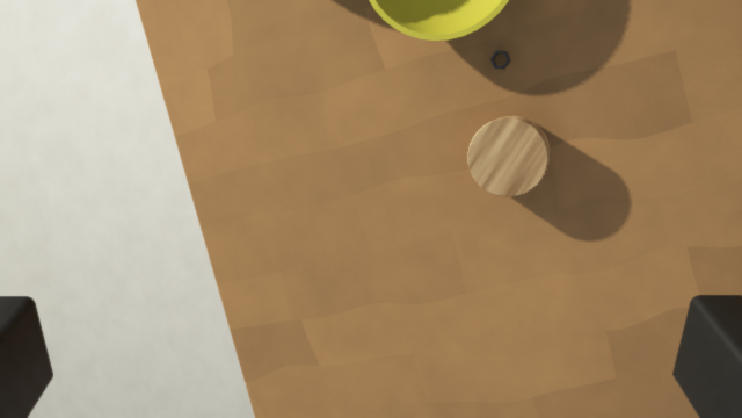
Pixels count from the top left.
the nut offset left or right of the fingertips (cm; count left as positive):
-7.3
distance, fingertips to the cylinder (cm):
26.9
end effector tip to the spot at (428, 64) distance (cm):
30.4
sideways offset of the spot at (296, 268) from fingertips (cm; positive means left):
4.6
